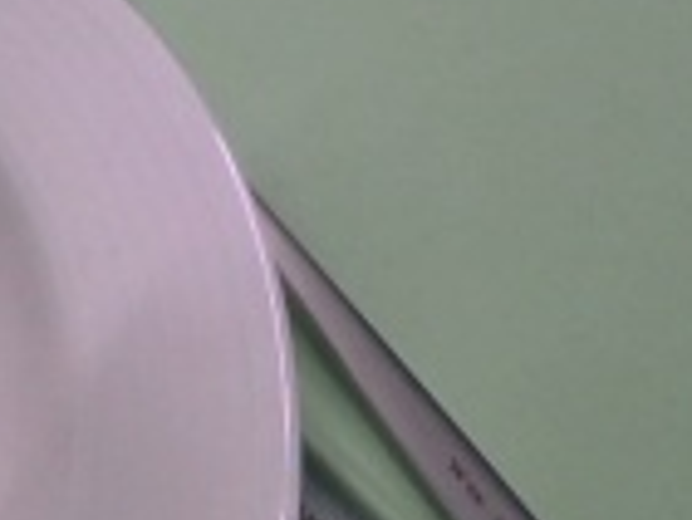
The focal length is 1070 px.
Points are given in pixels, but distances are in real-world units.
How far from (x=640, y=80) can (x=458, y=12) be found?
0.043m

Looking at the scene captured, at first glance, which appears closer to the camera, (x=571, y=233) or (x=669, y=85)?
(x=571, y=233)

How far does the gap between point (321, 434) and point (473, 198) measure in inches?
2.31

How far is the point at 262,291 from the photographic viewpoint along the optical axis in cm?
15.6

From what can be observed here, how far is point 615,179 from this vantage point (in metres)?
0.219

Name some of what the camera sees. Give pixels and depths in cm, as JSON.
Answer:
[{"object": "plate", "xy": [2, 218], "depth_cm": 16.3}, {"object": "fork", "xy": [444, 468], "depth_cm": 18.1}, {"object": "tray", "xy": [635, 51], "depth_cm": 23.7}]

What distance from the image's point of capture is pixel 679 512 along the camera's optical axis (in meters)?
0.191

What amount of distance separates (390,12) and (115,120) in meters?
0.082

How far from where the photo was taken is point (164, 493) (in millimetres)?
144

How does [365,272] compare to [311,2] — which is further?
[311,2]

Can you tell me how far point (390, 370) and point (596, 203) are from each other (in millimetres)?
60

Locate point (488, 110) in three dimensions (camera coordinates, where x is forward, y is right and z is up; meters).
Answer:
(0.220, 0.029, 0.031)

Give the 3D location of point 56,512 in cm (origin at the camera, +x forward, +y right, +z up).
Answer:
(14.5, -3.9, -3.4)

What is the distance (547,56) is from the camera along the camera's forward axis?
0.755 ft

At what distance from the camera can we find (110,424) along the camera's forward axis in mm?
148

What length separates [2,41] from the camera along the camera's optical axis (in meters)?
0.168

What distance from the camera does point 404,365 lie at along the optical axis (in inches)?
7.42
